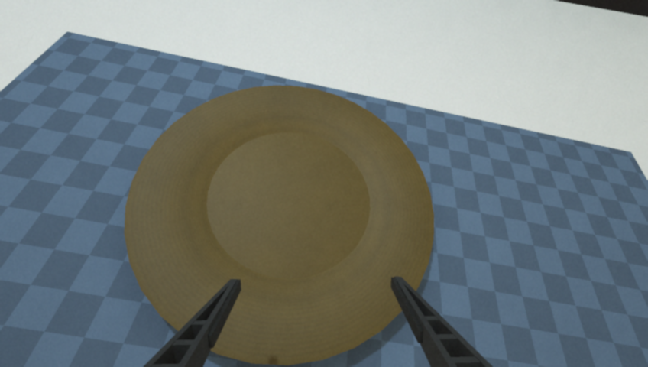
**Question:** How far should the hand move laterally to line up with the plate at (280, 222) (cm)?
**Answer:** left by 2.6 cm

**Question:** What planar move lines the claw up with the surface at (322, 345), no forward motion (cm)?
**Answer:** right by 0.3 cm, then down by 5.5 cm

**Question:** To center the gripper on the surface at (455, 265), go left or right?
**Answer:** right

**Question:** How far to the side of the end effector does the surface at (46, 315) lie (cm)?
**Answer:** left by 14.9 cm

